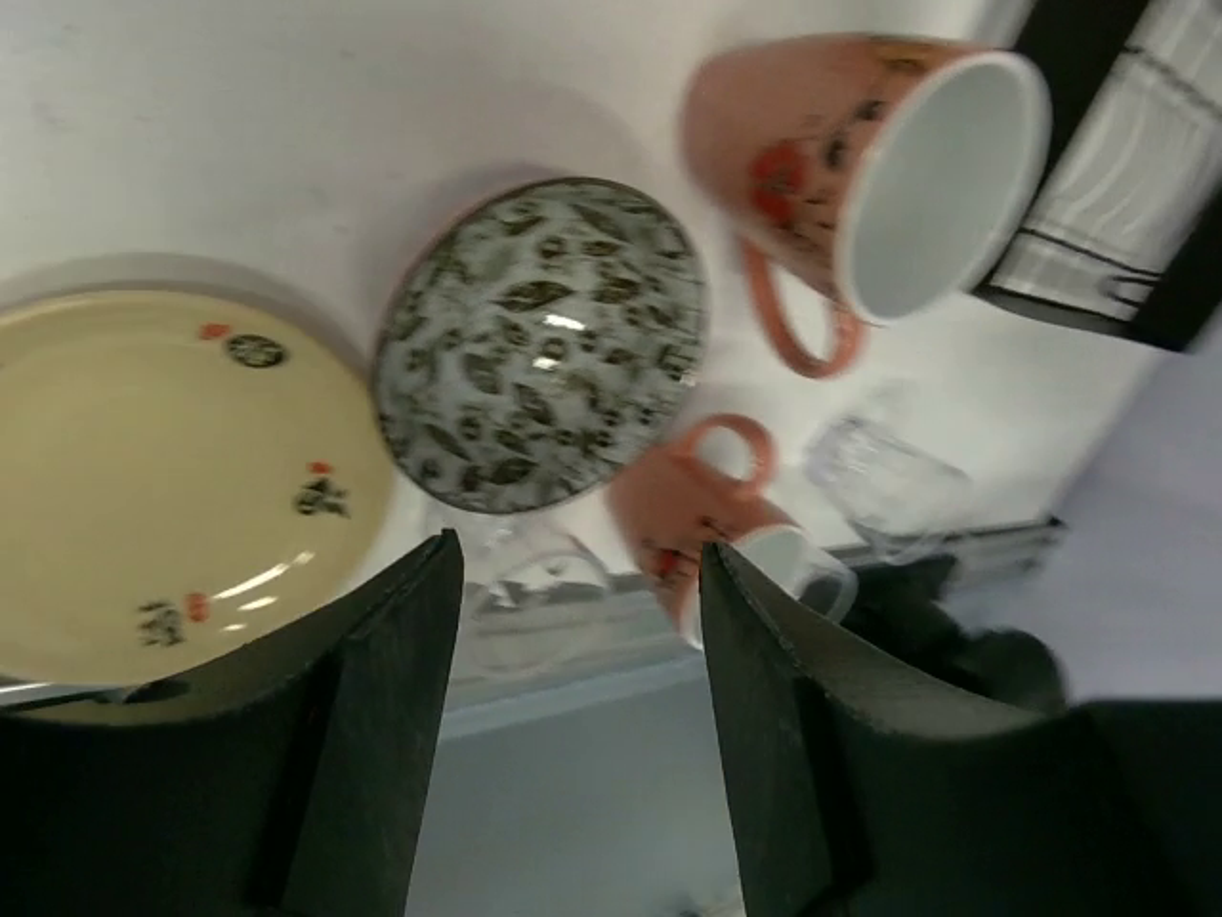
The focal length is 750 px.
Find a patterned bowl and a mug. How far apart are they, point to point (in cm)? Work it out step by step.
Patterned bowl: at (541, 342), depth ≈ 28.7 cm
Mug: at (871, 163), depth ≈ 19.7 cm
Difference across the image ≈ 10.1 cm
Depth difference = 28.7 - 19.7 = 9.0 cm
Total distance = √(difference across the image² + depth difference²) = √(10.1² + 9.0²) = 13.5 cm
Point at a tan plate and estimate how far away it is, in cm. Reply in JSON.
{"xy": [197, 472], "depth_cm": 25.4}
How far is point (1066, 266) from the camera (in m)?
0.464
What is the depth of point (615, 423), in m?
0.284
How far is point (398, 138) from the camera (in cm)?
23.1
